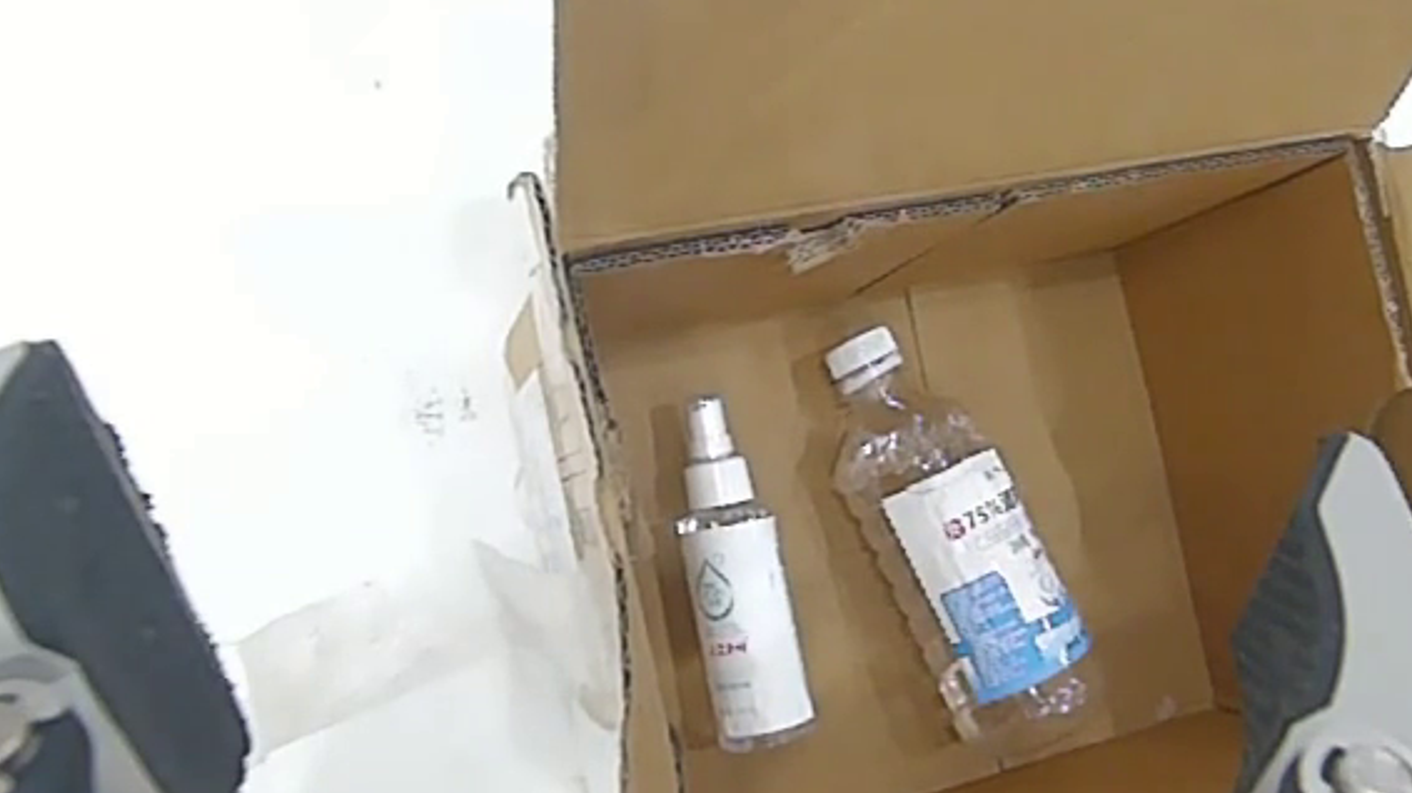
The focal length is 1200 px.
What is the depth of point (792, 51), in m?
0.317
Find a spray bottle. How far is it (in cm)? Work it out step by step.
Pixel: (737, 609)
Endpoints: (701, 397), (770, 745)
Span in the image = sqrt((770 - 701)^2 + (745 - 397)^2) = 355 px
Actual span ≈ 14.0 cm
Depth = focal length * actual span / span in the image = 1200 * 14.0 / 355 = 47.3 cm
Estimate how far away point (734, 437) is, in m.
0.514
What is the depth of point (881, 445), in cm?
49.6
